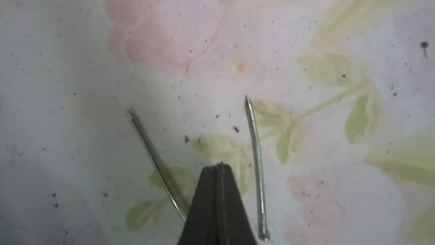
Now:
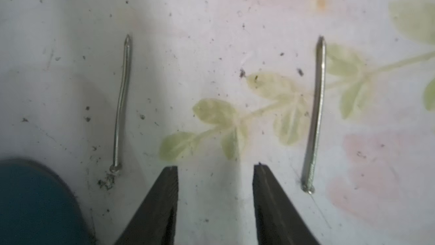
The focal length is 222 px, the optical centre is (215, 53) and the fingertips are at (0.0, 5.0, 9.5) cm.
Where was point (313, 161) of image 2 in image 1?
[263, 208]
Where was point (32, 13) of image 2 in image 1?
out of view
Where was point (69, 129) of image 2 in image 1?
[40, 217]
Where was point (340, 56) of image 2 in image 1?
[267, 110]
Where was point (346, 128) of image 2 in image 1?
[287, 172]
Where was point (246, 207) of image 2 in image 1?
out of view
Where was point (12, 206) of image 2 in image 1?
out of view
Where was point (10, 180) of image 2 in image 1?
out of view
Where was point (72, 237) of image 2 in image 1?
out of view
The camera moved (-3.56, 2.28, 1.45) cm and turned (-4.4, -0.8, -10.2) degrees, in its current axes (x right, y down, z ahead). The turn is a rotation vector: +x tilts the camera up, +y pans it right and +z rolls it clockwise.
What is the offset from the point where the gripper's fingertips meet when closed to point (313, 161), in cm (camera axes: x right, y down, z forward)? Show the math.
In image 1: (263, 208)
Lens distortion: small
Without the rotation = (263, 208) rotated by (4.4, 0.8, 10.2) degrees = (238, 190)
Disparity in x = 238 - 313 = -75 px
Pixels from centre = 238 - 215 = 23 px
Depth = (focal length * move right - pixels from centre * move ahead) / disparity = (222 * (-3.56) - 23 * 1.45) / (-75) = (-790.32 - 33.35) / (-75) = -823.67 / (-75) = 11.0 cm
Right of the camera: about 4.9 cm
Down from the camera: about 5.0 cm
From the fingertips = (right, down, depth) - fingertips = (4.9, 5.0, 11.0) - (0.0, 5.0, 9.5) = (4.9, 0.0, 1.5) cm
Would closing now pinch that exact spot? maybe
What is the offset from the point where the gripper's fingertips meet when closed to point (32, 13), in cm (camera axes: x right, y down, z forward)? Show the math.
In image 1: out of view, so can't triangulate
Depth by eye: about 12.6 cm
Right of the camera: about -10.4 cm
Down from the camera: about -2.1 cm
From the fingertips = (right, down, depth) - fingertips = (-10.4, -2.1, 12.6) - (0.0, 5.0, 9.5) = (-10.4, -7.1, 3.1) cm
Would closing now pinch that exact spot? no
